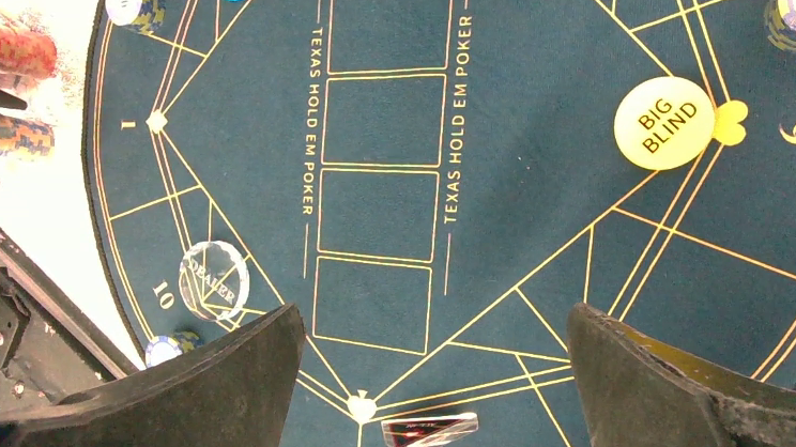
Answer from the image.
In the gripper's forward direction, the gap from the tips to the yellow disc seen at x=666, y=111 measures 14.2 centimeters.
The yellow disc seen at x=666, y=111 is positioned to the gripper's right.
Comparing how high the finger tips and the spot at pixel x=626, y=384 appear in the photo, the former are higher.
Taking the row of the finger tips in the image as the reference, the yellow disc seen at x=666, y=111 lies above it.
